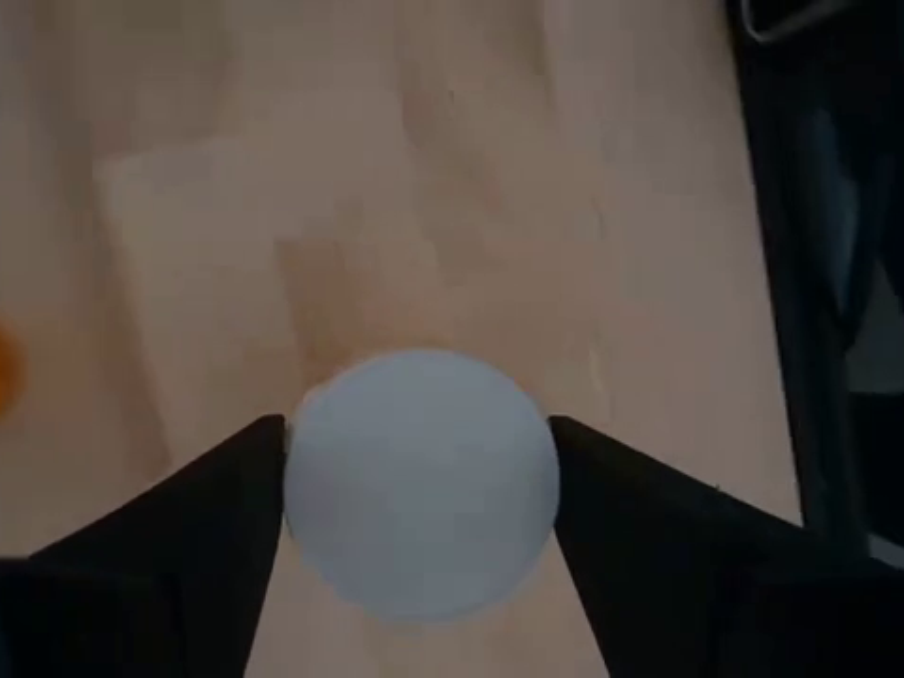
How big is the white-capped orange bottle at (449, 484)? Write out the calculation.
True size ≈ 4.3 cm
Edges: (287, 484), (558, 484)
Size in the image = 558 − 287 = 271 px
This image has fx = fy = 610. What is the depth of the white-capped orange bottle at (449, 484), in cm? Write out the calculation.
Depth = focal length × true size / size in the image = 610 × 4.3 / 271 = 9.7 cm
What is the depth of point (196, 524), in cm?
6.6
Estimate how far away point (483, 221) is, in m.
0.19
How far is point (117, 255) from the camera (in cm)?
18.5
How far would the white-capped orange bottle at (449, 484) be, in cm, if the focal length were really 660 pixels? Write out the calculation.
Depth = focal length × true size / size in the image = 660 × 4.3 / 271 = 10.5 cm
